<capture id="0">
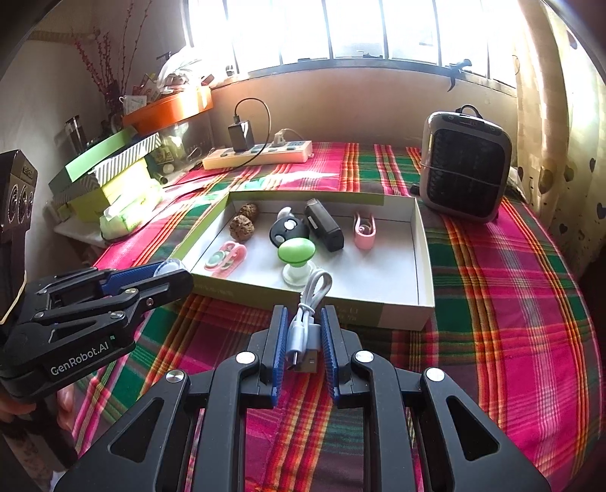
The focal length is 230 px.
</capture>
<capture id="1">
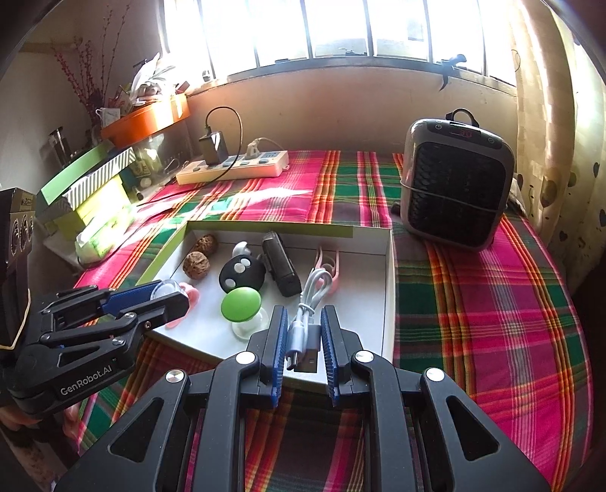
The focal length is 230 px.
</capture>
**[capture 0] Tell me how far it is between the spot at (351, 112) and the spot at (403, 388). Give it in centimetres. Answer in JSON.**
{"value_cm": 60.8}

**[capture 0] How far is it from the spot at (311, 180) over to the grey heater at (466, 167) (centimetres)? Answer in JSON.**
{"value_cm": 23.1}

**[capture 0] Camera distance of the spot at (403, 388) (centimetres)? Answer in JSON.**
{"value_cm": 6.4}

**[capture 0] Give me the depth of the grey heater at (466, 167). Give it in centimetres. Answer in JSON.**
{"value_cm": 20.6}

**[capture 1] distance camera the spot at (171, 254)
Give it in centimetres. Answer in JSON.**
{"value_cm": 24.4}

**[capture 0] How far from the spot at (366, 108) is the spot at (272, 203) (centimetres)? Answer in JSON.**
{"value_cm": 41.1}

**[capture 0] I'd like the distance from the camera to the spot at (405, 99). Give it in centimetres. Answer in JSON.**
{"value_cm": 43.5}

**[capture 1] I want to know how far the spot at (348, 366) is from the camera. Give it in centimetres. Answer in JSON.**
{"value_cm": 7.4}

